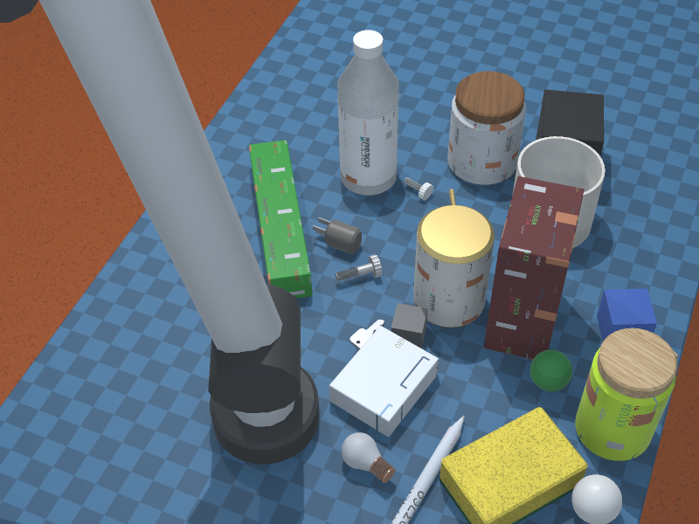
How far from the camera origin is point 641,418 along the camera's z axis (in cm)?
85.9

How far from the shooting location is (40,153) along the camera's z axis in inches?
83.21

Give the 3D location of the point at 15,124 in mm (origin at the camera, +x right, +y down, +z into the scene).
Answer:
(-723, -298, 2172)

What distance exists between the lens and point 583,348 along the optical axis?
1002 millimetres

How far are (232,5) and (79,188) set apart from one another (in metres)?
0.662

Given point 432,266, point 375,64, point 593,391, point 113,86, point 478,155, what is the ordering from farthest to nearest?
1. point 478,155
2. point 375,64
3. point 432,266
4. point 593,391
5. point 113,86

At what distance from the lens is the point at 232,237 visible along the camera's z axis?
2.401ft

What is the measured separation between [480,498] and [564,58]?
0.653 m

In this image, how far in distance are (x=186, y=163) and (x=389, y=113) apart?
0.433 meters

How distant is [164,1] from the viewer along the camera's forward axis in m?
2.444

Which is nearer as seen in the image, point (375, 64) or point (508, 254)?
point (508, 254)

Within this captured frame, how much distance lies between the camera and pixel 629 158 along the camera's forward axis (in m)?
1.171

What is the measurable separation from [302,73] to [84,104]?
3.527 feet

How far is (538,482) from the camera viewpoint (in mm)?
867

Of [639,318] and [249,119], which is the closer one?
[639,318]

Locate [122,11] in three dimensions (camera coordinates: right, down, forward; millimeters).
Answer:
(-128, -142, 568)

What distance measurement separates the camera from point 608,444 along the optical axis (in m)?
0.899
